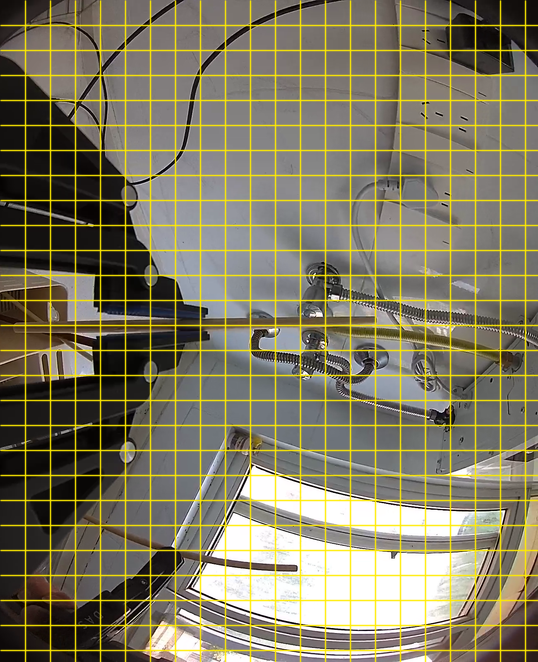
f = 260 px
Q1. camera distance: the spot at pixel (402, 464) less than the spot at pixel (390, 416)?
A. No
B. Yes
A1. B

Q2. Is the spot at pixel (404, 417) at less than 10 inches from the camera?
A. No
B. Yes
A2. A

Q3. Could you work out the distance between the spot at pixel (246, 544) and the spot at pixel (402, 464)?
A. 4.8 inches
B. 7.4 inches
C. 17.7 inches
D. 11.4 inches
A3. C

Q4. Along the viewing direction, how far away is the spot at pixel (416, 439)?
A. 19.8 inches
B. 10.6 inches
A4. A

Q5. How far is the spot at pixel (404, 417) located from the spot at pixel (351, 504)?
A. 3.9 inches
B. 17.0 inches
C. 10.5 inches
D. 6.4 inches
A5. C

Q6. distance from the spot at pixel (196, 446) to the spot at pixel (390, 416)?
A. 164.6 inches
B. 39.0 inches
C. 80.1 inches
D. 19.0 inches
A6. D

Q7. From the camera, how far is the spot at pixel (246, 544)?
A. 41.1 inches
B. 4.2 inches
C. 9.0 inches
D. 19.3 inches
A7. D

